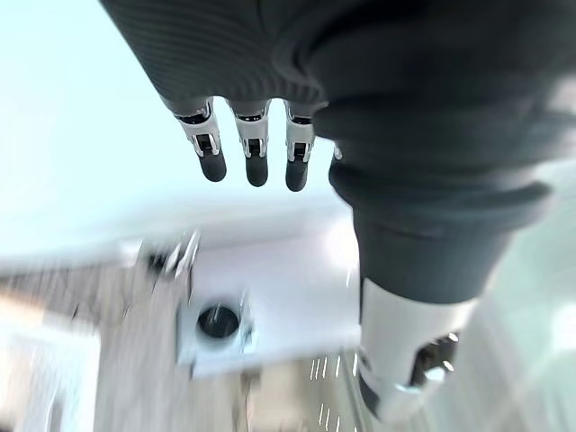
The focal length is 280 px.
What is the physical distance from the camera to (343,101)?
0.198 feet

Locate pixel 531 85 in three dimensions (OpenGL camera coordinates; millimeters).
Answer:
(37, 23, -44)

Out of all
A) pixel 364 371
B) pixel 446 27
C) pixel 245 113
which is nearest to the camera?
pixel 446 27

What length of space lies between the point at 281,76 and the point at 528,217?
2.59 inches

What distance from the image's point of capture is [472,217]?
2.38 inches

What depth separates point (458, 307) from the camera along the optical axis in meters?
0.08

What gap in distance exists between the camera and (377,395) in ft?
0.45

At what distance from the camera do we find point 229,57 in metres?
0.07

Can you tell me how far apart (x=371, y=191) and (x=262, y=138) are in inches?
5.41

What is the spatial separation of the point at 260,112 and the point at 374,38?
11.8 cm

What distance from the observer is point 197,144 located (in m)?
0.17

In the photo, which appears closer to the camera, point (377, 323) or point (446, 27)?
point (446, 27)

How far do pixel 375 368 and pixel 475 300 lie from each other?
40 millimetres

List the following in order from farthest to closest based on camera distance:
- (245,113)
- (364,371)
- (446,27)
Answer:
1. (245,113)
2. (364,371)
3. (446,27)

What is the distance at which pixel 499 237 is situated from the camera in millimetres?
64

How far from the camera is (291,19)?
0.05 m

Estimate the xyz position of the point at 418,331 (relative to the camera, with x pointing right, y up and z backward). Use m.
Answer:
(0.035, -0.029, -0.082)

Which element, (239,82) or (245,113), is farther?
(245,113)

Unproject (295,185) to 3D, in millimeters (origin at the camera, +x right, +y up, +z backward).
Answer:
(0, 38, -230)

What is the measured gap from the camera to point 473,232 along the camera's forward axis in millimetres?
64

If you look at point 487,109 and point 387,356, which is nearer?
point 487,109

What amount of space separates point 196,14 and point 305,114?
0.09 m
